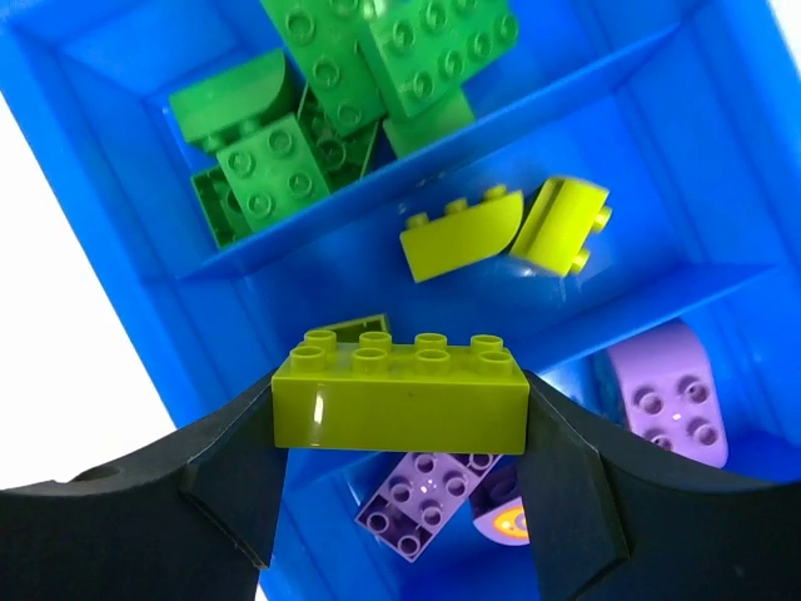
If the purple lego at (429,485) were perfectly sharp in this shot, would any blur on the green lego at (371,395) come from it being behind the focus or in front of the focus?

in front of the focus

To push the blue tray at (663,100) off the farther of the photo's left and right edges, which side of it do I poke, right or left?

right

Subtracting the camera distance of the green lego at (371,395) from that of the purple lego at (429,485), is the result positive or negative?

positive

